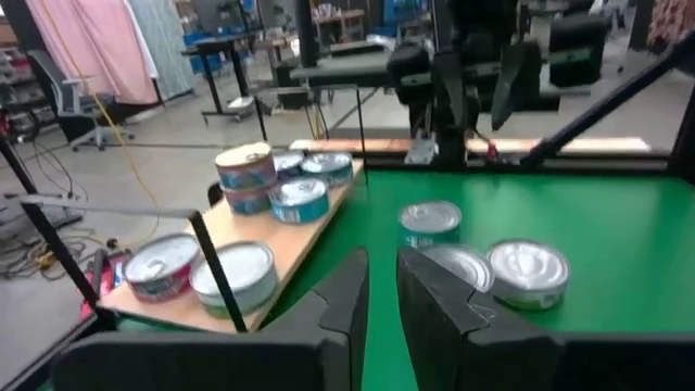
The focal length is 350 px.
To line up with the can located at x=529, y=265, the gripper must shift right.
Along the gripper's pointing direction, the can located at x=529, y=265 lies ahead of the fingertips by 9 in.
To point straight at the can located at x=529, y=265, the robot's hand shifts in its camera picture down.
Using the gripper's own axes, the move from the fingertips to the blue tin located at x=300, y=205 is 3 in to the left, 4 in down and 13 in forward.
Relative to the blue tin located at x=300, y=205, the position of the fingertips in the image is lower.
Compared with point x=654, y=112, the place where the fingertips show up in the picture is lower.
